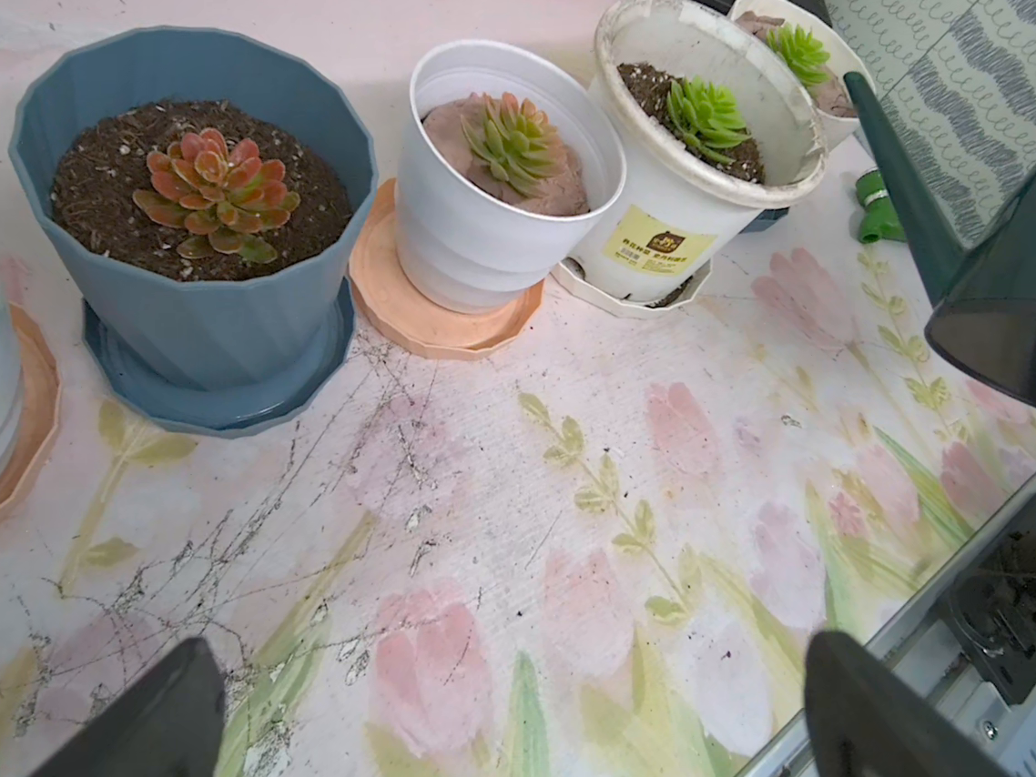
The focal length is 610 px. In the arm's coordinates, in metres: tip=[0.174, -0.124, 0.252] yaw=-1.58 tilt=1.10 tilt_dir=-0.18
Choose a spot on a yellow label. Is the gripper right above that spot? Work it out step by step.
Yellow label: pixel (654, 246)
Spot straight below the gripper: (351, 736)
Error right in the image ~ 0.152 m
Error up in the image ~ 0.256 m
Image right, in the arm's axes = (cos(yaw), sin(yaw)) = (cos(-1.58), sin(-1.58)) = (-0.009, -1.000)
Image up, in the arm's axes = (-sin(yaw), cos(yaw)) = (1.000, -0.009)
Move = error right * image right + error up * image up = 0.152 * (-0.009, -1.000) + 0.256 * (1.000, -0.009) = (0.255, -0.154) m
Goal = tip + move = (0.174, -0.124) + (0.255, -0.154) = (0.429, -0.278) m
Length of the move = sqrt(0.255**2 + (-0.154)**2) = 0.298 m
Lined up (within 0.02 m)? 0.298 >= 0.02, so no
